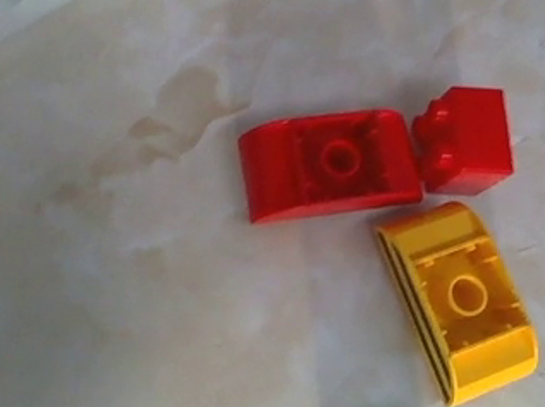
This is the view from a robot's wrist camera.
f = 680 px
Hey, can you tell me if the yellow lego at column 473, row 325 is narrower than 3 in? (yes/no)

yes

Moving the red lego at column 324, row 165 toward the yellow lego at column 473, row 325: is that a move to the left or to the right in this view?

right

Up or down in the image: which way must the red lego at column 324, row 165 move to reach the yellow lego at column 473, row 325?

down

